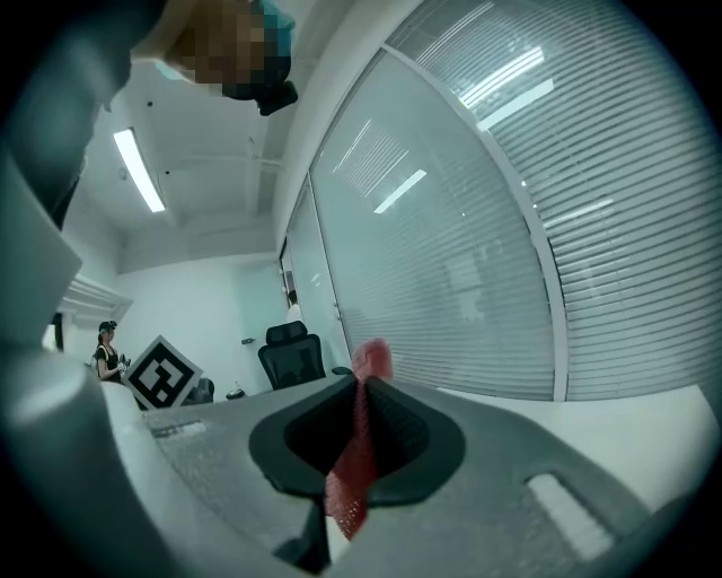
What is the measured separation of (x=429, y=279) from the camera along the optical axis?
593mm

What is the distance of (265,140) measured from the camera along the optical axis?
65.69 inches

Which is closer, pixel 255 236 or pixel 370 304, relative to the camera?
pixel 370 304

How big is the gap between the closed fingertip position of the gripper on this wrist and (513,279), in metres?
0.493

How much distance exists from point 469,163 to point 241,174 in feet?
10.847

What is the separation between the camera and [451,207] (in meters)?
0.477

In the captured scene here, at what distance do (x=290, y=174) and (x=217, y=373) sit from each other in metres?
3.214

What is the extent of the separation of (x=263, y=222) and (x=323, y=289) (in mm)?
2853

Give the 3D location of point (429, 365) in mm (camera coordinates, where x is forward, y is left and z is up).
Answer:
(639, -273, -317)

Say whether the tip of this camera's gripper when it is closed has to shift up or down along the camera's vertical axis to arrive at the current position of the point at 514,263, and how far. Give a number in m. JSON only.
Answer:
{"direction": "up", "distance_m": 0.118}

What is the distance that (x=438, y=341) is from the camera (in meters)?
0.594

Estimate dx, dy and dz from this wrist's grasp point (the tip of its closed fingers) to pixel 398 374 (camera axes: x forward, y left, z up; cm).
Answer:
(69.6, -19.0, -38.6)

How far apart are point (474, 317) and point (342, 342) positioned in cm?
96.5

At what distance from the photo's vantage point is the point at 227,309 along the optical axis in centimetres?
245.8

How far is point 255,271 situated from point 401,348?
3.093m

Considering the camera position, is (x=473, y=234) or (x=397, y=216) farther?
(x=397, y=216)

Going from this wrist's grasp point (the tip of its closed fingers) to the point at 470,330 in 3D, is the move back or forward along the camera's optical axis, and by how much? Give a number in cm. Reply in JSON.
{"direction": "forward", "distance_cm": 38.0}

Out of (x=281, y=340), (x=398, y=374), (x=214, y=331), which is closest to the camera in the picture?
(x=398, y=374)

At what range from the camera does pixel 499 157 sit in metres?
0.321

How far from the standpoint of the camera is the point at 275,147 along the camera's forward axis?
75.55 inches

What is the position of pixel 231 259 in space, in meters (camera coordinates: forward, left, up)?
(2.681, 2.435, 0.541)

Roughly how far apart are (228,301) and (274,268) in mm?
1054

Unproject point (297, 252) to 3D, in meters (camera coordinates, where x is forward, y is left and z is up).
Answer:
(1.952, 0.792, 0.433)

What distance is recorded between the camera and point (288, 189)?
6.391ft

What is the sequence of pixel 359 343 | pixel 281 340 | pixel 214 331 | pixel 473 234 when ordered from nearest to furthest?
pixel 473 234 < pixel 359 343 < pixel 281 340 < pixel 214 331

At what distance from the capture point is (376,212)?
762mm
